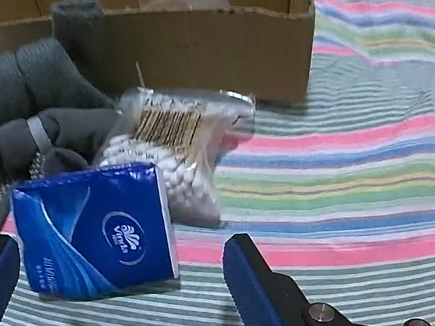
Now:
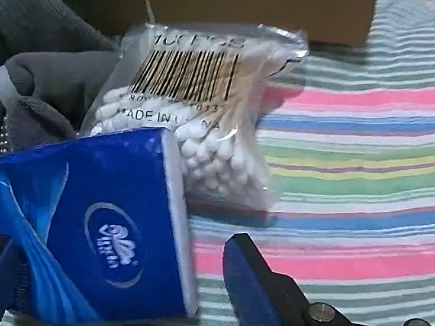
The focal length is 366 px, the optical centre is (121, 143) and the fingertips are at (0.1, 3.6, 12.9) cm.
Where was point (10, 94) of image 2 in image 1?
[42, 137]
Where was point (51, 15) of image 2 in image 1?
[69, 81]
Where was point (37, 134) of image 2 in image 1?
[59, 166]
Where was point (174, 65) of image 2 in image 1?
[157, 121]
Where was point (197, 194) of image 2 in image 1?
[172, 206]
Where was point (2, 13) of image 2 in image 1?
[34, 77]
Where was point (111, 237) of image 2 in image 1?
[122, 233]
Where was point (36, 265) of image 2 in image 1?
[61, 257]
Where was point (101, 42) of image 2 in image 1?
[106, 102]
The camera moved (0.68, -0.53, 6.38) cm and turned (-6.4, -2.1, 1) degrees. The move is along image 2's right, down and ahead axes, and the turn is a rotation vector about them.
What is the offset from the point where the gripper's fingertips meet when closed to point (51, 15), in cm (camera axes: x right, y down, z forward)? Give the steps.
In image 1: (69, 81)
Lens distortion: too large to triangulate
Depth: about 15.1 cm
Right of the camera: about -3.1 cm
Down from the camera: about -5.6 cm
Offset = (right, down, depth) - fingertips = (-3.1, -5.6, 15.1) - (0.1, 3.6, 12.9) = (-3.2, -9.2, 2.2) cm
Between the fingers? no
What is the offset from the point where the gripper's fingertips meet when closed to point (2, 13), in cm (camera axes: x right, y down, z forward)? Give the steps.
In image 1: (34, 77)
Lens distortion: too large to triangulate
Depth: about 15.3 cm
Right of the camera: about -5.4 cm
Down from the camera: about -5.9 cm
Offset = (right, down, depth) - fingertips = (-5.4, -5.9, 15.3) - (0.1, 3.6, 12.9) = (-5.5, -9.5, 2.4) cm
Between the fingers? no
